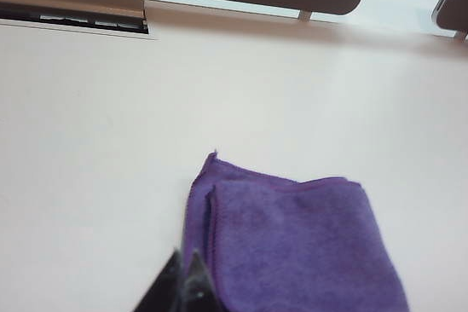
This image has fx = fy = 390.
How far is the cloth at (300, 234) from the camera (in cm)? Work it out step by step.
True span: about 15.2 cm
Opposite edges: (184, 234), (379, 234)
Span in the image = 379 - 184 = 195 px
Distance = focal length * true span / span in the image = 390 * 15.2 / 195 = 30.4 cm
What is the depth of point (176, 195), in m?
0.32
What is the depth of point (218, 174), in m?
0.34
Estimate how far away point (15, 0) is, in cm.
56.0
